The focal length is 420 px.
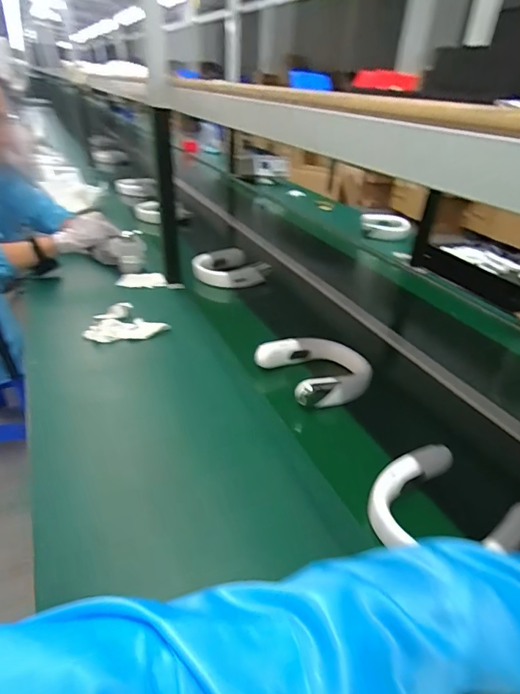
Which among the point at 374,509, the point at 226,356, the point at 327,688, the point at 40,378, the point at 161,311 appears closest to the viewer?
the point at 327,688

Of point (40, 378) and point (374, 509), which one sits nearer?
point (374, 509)

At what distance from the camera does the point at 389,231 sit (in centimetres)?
199.3

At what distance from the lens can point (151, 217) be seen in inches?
76.46

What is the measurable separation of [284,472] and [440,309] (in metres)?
1.10

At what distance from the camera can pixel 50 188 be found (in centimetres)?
209.7

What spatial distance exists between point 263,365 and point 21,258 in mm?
742

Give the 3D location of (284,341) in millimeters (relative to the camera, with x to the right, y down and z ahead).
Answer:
(59, 2, 894)

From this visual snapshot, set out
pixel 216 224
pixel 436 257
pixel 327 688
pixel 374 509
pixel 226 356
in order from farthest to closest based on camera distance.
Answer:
1. pixel 216 224
2. pixel 436 257
3. pixel 226 356
4. pixel 374 509
5. pixel 327 688

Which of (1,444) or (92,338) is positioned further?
(1,444)

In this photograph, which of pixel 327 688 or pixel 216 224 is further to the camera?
pixel 216 224

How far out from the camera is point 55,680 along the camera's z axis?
15.4 cm

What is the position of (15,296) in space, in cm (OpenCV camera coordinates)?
(-77.9, -13.0, 149.8)

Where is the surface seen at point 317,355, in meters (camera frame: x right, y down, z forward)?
(0.135, 0.031, 0.934)

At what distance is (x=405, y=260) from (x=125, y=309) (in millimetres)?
1098

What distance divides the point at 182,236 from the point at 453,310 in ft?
4.05

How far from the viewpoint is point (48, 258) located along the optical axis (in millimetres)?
1236

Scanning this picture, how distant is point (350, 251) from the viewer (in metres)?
2.11

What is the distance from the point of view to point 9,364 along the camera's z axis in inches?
56.61

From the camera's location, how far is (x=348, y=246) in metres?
2.12

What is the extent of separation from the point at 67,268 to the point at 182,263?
0.77 metres

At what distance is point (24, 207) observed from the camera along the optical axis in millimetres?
1454

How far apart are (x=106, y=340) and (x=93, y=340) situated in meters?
0.03
